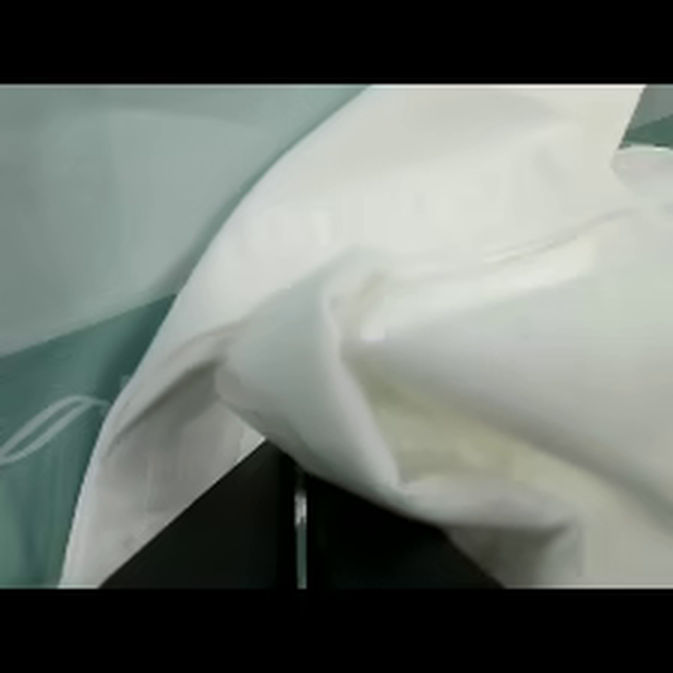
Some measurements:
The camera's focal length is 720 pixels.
Estimate how far the surface at <190, 250> lies from the surface at <88, 443> in the physical scene. Reply in plain English. Answer: The actual distance between the surface at <88, 443> and the surface at <190, 250> is close to 0.049 meters.
Let me know the depth of the surface at <100, 428>. Reply in plain English. Answer: Seen from the camera, the surface at <100, 428> lies at a depth of 0.163 meters.
How far away does the surface at <67, 298> sit from the point where this was shot? Reply in plain English. Answer: Relative to the camera, the surface at <67, 298> sits at a depth of 0.145 meters.
the depth at the surface at <286, 121>? Reply in plain English. Answer: The range from the camera to the surface at <286, 121> is 0.167 meters.
Between the surface at <100, 422> and the surface at <187, 139>, how far is it? Reply in plain English. Answer: The estimated distance from the surface at <100, 422> to the surface at <187, 139> is 0.065 meters.
how far is it the surface at <286, 121> to the surface at <67, 298>
Reply in plain English. Answer: The distance separating the surface at <286, 121> and the surface at <67, 298> is roughly 0.064 meters.
